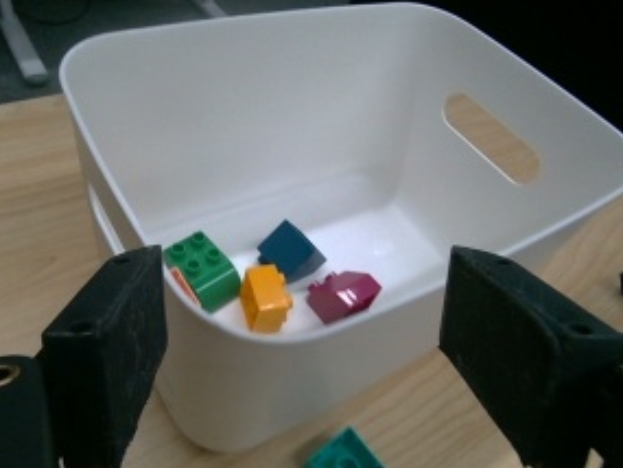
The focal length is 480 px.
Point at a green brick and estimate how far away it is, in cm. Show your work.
Location: (208, 270)
Endpoints: (180, 241), (231, 301)
Size in pixels = √((231 − 180)² + (301 − 241)²) = 79 px
Physical size ≈ 5.1 cm
Depth = focal length × physical size / size in pixels = 480 × 5.1 / 79 = 31.0 cm
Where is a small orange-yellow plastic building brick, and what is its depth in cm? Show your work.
Location: (265, 298)
Endpoints: (241, 298), (291, 298)
Size in pixels = 291 − 241 = 50 px
Physical size ≈ 3.3 cm
Depth = focal length × physical size / size in pixels = 480 × 3.3 / 50 = 31.7 cm
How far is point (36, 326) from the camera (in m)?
0.285
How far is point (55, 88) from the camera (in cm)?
141.3
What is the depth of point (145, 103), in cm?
26.0
